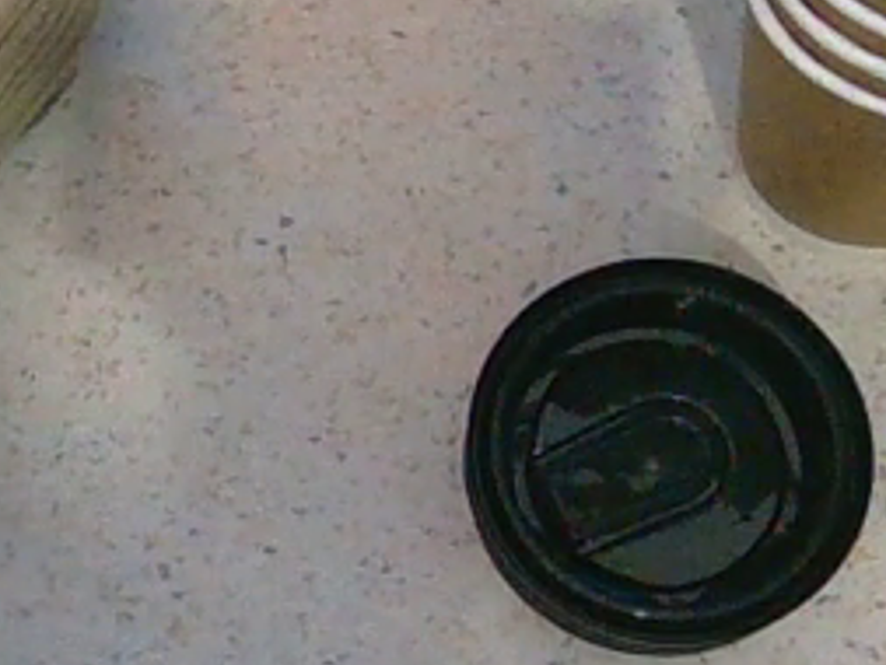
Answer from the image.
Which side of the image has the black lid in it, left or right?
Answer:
right
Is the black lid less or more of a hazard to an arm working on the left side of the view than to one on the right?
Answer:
less
